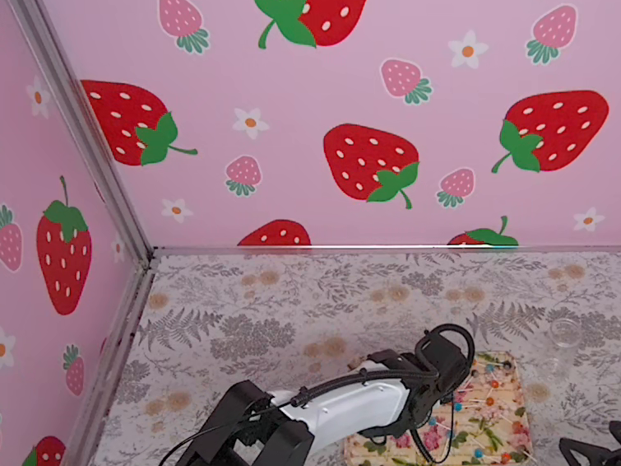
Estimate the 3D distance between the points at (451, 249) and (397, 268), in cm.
13.0
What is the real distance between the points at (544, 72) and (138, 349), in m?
0.852
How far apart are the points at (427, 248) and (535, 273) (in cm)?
23.3
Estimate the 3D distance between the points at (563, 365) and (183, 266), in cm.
76.6
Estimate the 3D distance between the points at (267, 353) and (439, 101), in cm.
53.5
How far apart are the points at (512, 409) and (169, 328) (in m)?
0.638
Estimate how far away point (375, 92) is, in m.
1.005
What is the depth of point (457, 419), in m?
0.988
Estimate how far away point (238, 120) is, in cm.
105.0
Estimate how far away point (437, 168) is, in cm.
113.3
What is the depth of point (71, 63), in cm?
95.5
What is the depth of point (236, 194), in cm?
117.1
